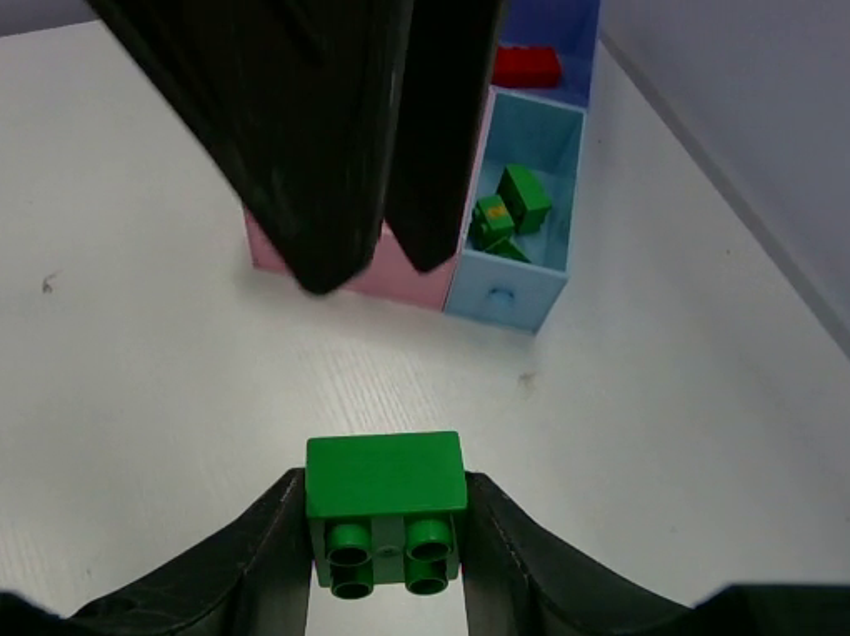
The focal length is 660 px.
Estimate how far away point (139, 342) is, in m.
0.463
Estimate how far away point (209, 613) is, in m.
0.070
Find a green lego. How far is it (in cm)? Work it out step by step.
Location: (385, 495)
Edges: (309, 519), (462, 512)
Size in pixels = √((462 − 309)² + (519 − 512)²) = 153 px
Physical size ≈ 2.9 cm
Depth = focal length × physical size / size in pixels = 660 × 2.9 / 153 = 12.5 cm
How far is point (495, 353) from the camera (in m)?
0.485
